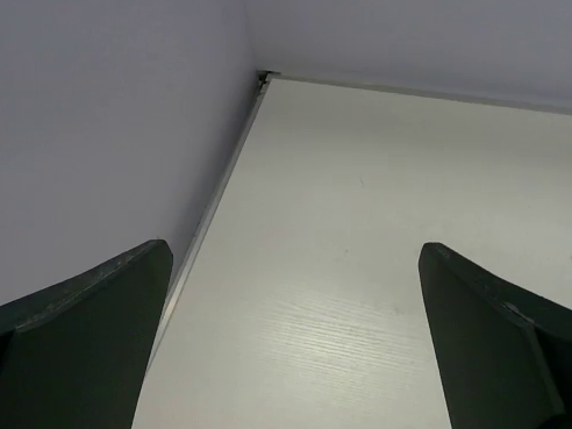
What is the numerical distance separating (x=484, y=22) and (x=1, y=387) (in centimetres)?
70.7

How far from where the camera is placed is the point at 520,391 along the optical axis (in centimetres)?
7.9

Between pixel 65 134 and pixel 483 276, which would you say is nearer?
pixel 483 276

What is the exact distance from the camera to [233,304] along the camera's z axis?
572 millimetres

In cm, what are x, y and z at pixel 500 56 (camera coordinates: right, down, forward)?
(32.4, -23.8, 65.8)

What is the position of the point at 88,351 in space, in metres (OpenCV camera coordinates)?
(-0.042, 0.029, 0.099)

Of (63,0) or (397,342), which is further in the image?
(397,342)

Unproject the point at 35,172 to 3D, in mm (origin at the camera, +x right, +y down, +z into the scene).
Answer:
(-216, -36, 399)

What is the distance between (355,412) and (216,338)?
180 mm

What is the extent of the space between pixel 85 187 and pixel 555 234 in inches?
21.91

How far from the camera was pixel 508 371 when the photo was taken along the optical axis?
84mm

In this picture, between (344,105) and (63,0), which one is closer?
(63,0)

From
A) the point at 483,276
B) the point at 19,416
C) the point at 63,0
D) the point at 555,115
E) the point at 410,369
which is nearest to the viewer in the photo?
the point at 19,416

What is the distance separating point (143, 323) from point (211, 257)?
19.09 inches

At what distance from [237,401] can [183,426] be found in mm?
64

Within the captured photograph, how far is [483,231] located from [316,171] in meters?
0.244

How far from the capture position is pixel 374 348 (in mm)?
518

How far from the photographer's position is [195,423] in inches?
19.79

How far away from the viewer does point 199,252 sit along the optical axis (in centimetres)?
61.8

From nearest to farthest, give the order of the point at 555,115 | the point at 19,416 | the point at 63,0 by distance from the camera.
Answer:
1. the point at 19,416
2. the point at 63,0
3. the point at 555,115

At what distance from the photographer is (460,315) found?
0.359 ft

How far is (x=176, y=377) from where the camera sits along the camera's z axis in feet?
1.747

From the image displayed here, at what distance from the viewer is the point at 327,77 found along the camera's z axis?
0.789m
